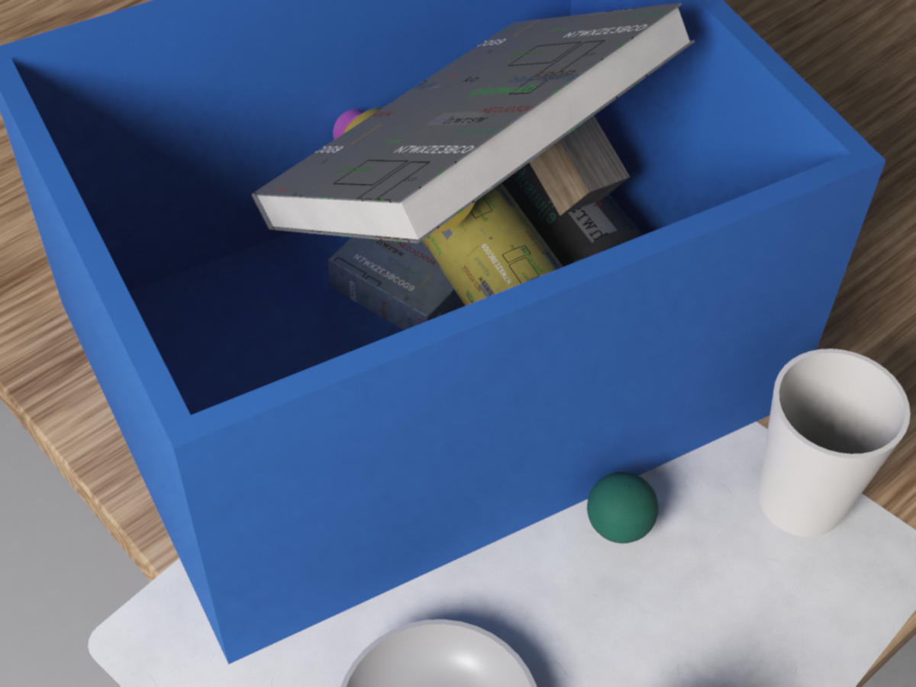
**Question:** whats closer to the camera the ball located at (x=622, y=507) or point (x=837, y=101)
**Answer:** ball located at (x=622, y=507)

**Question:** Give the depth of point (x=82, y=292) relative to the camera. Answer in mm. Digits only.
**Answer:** 745

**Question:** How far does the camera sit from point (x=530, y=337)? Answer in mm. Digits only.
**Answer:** 684

